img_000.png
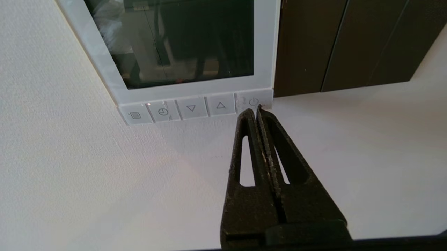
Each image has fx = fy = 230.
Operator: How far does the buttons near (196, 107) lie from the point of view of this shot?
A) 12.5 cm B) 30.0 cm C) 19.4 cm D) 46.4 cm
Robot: A
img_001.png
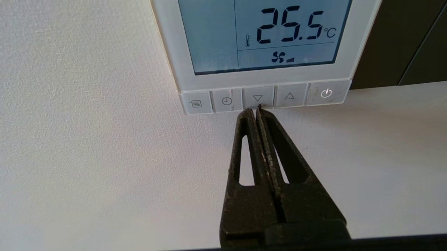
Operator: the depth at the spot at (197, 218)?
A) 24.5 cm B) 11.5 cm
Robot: A
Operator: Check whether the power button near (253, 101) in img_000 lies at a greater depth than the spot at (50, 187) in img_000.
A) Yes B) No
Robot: B
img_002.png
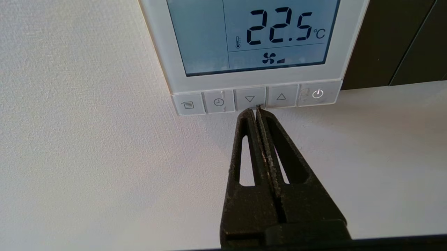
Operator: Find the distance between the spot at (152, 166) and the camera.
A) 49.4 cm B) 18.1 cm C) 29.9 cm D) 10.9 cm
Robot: B
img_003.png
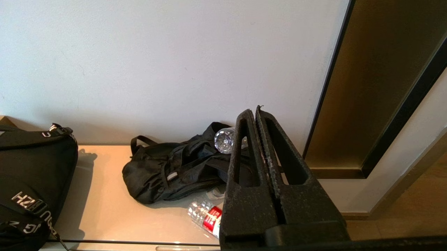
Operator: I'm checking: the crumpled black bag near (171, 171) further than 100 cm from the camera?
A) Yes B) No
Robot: B
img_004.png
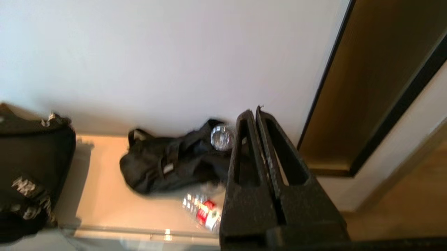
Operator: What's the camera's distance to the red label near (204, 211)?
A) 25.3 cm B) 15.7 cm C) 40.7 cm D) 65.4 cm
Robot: D
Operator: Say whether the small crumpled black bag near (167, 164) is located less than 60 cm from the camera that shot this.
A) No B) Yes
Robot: A
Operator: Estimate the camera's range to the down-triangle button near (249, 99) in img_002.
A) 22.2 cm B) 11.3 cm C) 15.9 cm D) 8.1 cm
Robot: B
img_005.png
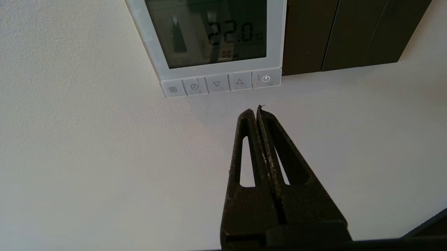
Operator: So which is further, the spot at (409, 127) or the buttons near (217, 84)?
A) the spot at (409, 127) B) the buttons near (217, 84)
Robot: A
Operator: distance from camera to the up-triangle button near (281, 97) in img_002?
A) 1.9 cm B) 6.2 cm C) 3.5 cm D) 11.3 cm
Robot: D
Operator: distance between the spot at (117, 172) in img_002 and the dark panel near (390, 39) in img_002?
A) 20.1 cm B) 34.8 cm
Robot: A
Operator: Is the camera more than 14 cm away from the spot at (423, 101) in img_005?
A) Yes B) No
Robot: A
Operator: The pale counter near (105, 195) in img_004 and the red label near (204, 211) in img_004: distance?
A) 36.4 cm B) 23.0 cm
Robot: A
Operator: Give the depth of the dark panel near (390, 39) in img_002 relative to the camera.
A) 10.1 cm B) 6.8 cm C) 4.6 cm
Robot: A
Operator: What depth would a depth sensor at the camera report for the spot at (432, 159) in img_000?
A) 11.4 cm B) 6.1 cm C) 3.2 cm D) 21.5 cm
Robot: D
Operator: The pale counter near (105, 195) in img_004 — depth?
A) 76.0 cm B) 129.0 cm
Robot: A
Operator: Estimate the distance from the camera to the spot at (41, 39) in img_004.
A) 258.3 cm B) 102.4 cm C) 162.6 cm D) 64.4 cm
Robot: D
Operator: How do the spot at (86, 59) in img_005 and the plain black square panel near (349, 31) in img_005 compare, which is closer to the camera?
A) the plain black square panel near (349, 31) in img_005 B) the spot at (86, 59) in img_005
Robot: A
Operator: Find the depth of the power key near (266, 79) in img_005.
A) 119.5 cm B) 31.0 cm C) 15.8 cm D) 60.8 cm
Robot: C
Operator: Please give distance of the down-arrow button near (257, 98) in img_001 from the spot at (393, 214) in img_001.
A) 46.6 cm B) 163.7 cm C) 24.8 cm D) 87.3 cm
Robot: C
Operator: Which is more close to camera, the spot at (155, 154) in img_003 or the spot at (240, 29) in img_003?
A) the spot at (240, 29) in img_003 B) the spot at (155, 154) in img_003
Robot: A
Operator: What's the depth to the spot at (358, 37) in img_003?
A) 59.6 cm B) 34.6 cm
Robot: A
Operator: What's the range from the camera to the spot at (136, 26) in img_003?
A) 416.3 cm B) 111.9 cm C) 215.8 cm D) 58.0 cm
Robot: D
